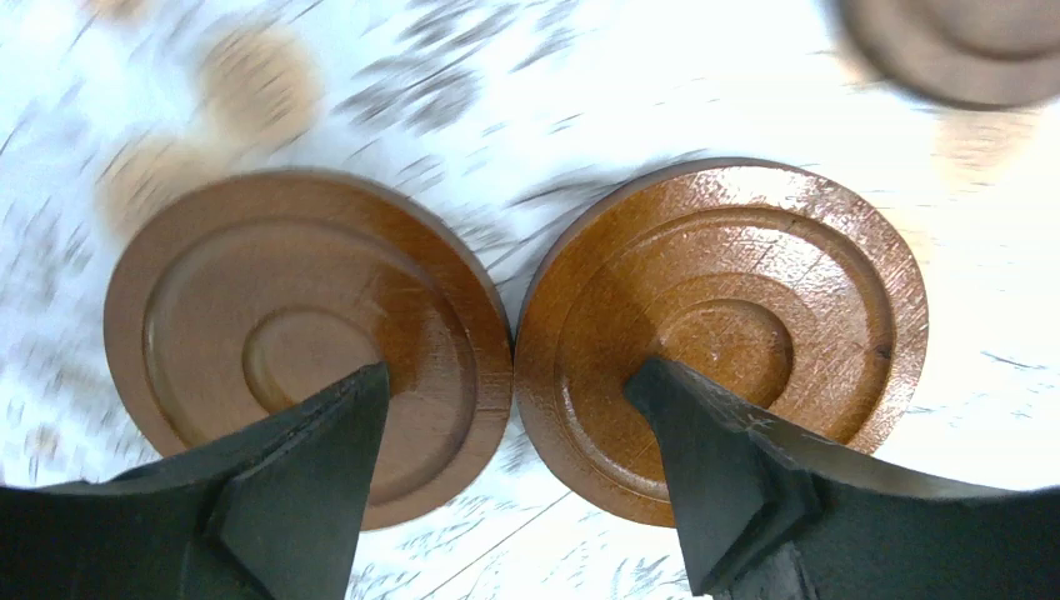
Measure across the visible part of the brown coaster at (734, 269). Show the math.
Physical span: about 10.9 cm
Opposite edges: (519, 403), (911, 256)
Span in the image = sqrt((911 - 519)^2 + (403 - 256)^2) = 419 px
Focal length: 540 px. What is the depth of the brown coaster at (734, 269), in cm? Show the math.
Depth = focal length * physical span / span in the image = 540 * 10.9 / 419 = 14.0 cm
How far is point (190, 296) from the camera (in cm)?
14.3
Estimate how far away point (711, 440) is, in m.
0.102
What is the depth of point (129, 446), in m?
0.167
